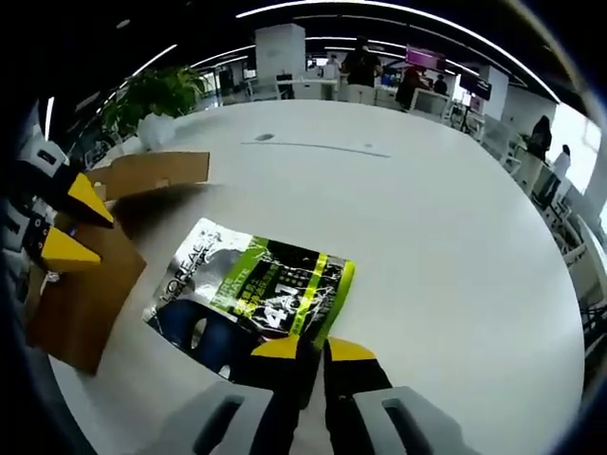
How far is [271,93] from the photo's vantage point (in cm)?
237.2

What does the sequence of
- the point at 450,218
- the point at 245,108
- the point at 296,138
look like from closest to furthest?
the point at 450,218 → the point at 296,138 → the point at 245,108

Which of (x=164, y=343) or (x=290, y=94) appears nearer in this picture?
(x=164, y=343)

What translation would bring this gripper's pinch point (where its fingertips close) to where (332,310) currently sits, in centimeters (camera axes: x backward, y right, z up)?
(-0.8, 0.3, 0.8)

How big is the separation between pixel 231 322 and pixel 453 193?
1.070ft

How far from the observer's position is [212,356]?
0.111 metres

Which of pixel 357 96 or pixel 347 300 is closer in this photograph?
pixel 347 300

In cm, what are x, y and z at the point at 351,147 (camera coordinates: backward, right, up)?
(-33.1, 7.1, 17.7)

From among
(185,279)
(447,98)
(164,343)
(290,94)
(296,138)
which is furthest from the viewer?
(290,94)

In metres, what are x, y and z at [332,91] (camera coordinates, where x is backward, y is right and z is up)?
(-2.419, 0.311, 2.351)

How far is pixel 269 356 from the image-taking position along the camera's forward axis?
0.253 feet

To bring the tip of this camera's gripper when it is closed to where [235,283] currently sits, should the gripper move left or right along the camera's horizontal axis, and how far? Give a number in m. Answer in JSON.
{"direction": "left", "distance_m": 0.072}

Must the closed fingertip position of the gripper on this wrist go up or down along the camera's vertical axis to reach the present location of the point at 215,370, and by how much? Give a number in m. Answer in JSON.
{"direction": "down", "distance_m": 0.030}

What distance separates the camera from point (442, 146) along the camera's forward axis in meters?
0.398

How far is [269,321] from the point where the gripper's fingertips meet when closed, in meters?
0.041

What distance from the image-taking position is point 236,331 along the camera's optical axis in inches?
4.88

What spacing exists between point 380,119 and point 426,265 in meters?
0.545

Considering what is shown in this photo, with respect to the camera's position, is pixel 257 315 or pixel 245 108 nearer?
pixel 257 315

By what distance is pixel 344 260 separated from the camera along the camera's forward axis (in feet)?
0.538

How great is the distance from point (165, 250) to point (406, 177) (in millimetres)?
330

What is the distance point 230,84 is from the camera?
381.5 cm

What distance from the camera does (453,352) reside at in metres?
0.107

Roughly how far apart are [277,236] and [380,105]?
2.876m

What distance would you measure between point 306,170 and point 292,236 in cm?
13.0

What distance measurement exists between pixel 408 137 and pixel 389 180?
26.2 cm

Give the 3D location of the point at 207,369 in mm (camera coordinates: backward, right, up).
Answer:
(-106, -73, -87)

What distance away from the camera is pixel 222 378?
10.3 centimetres
